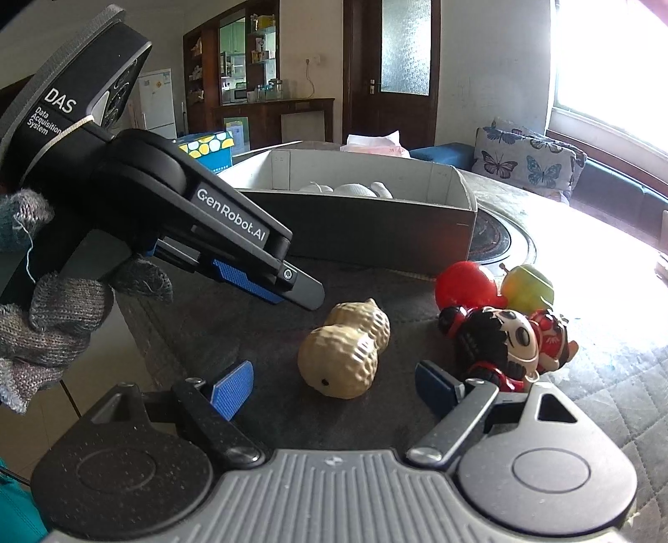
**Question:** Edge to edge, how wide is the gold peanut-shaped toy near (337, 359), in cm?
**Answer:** From the image, the width of the gold peanut-shaped toy near (337, 359) is estimated at 3.9 cm.

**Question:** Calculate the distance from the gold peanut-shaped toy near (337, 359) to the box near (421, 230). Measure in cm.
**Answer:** The distance separating the gold peanut-shaped toy near (337, 359) and the box near (421, 230) is roughly 15.2 cm.

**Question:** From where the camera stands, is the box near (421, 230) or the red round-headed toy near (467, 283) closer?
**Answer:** When the box near (421, 230) and the red round-headed toy near (467, 283) are compared by distance to the camera, the closer is the red round-headed toy.

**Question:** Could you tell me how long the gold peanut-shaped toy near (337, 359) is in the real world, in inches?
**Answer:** In the real world, the longest dimension of the gold peanut-shaped toy near (337, 359) is about 2.4 in.

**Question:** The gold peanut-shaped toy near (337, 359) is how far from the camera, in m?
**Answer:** The gold peanut-shaped toy near (337, 359) has a depth from the camera of 0.158 m.

